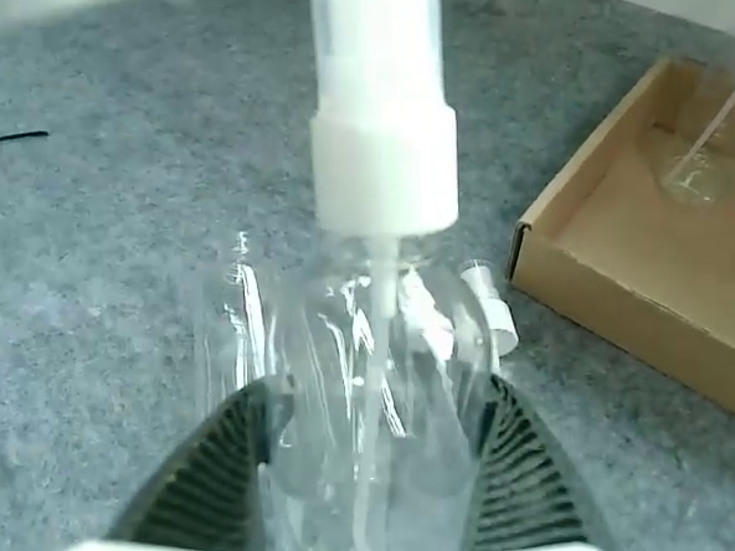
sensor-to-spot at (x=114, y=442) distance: 228 millimetres
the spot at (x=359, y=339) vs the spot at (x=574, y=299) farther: The spot at (x=574, y=299)
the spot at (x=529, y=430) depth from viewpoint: 101 millimetres
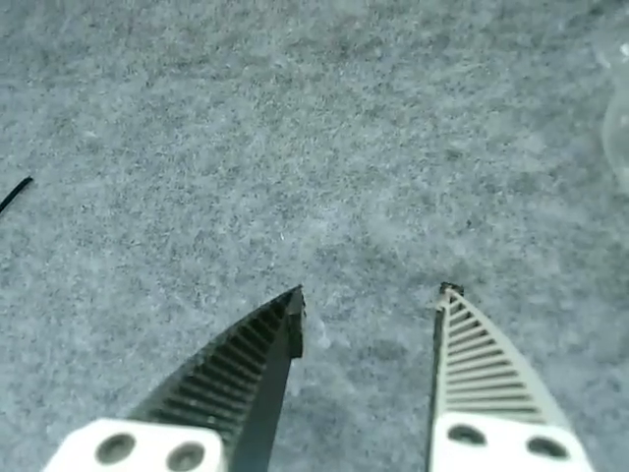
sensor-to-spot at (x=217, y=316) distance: 155 millimetres
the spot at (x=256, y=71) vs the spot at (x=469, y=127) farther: The spot at (x=256, y=71)
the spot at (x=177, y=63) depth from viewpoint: 188 millimetres
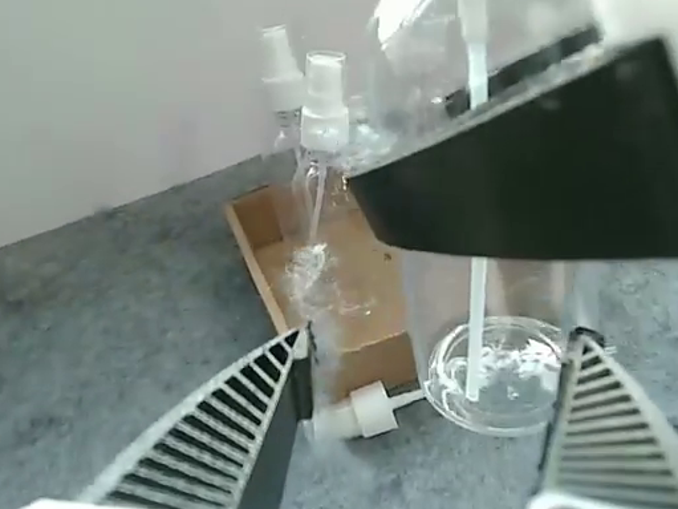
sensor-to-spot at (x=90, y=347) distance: 361 millimetres
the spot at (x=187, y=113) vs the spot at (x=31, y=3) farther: The spot at (x=187, y=113)
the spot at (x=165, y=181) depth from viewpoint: 481 millimetres
